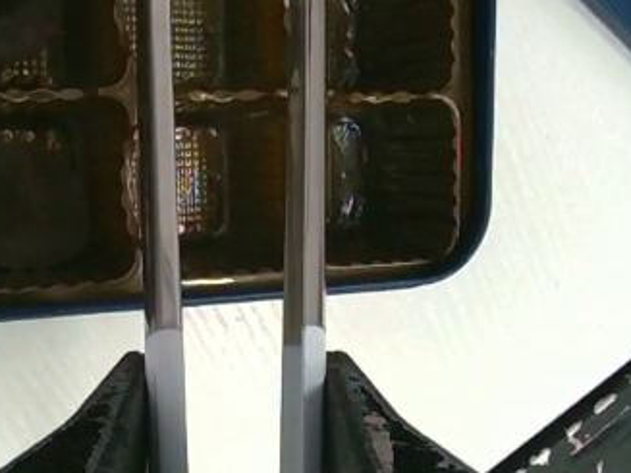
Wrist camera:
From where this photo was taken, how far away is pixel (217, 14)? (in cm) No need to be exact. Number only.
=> 22
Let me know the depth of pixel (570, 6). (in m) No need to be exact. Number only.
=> 0.30
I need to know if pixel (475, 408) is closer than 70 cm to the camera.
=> Yes.
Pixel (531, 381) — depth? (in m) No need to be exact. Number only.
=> 0.30
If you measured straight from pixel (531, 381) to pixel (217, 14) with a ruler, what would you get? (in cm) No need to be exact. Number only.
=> 17
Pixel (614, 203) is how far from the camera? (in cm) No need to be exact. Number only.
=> 32
